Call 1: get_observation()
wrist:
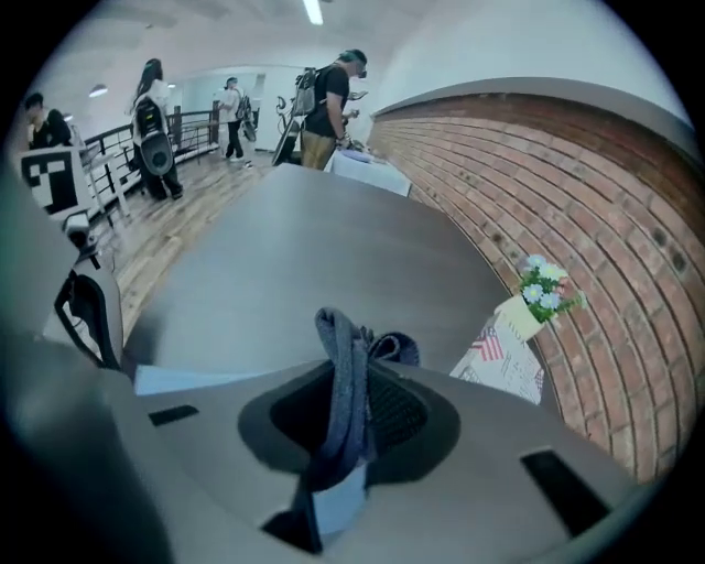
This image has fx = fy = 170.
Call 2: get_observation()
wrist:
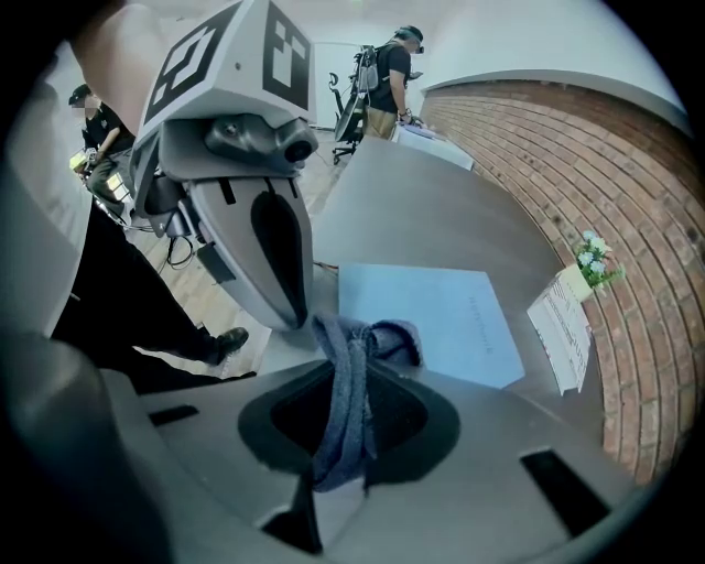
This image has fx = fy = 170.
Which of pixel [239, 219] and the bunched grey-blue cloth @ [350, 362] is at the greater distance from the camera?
Probably the bunched grey-blue cloth @ [350, 362].
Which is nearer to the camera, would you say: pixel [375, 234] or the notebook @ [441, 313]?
The notebook @ [441, 313] is the nearer one.
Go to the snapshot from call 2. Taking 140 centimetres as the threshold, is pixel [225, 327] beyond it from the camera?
No
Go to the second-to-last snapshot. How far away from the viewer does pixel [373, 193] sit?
57.4 centimetres.
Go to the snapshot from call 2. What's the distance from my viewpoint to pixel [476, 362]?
Around 13.5 centimetres.
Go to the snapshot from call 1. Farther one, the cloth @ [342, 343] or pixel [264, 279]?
Farther: pixel [264, 279]
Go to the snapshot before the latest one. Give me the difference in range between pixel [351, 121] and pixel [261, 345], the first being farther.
Roughly 256.6 centimetres farther from the camera.
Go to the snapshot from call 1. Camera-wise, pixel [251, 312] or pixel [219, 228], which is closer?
Pixel [251, 312], it seems.
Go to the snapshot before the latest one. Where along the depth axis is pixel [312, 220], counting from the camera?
32.7 centimetres.
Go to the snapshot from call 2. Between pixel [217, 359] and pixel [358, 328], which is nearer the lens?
Pixel [358, 328] is the nearer one.
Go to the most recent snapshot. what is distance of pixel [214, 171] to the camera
Close to 5.3 centimetres.
